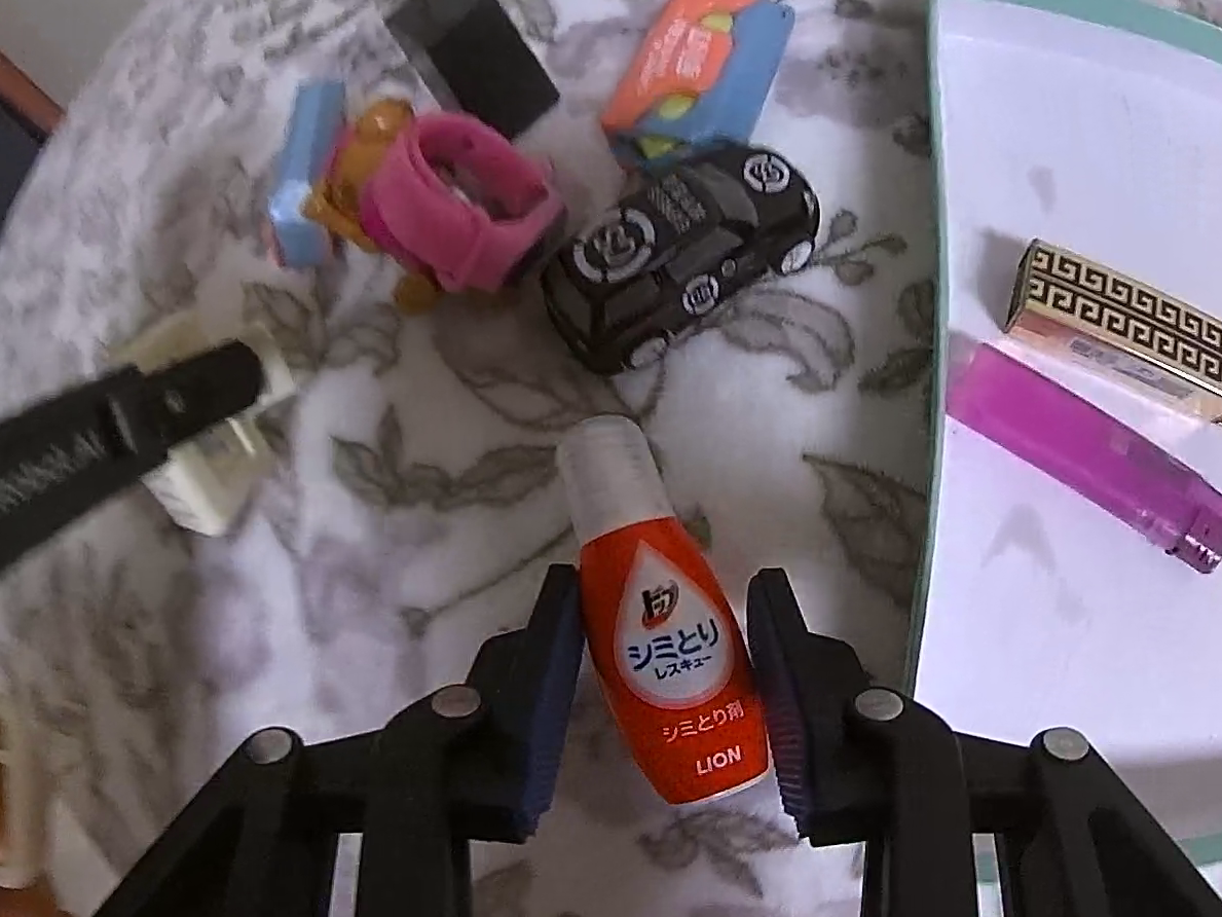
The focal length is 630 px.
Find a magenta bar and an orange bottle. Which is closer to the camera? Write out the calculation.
Magenta bar: at (993, 396), depth ≈ 12.4 cm
Orange bottle: at (667, 652), depth ≈ 10.1 cm
Comparison: 10.1 < 12.4
Answer: orange bottle
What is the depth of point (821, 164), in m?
0.161
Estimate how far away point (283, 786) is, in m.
0.055
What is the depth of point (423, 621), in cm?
15.0
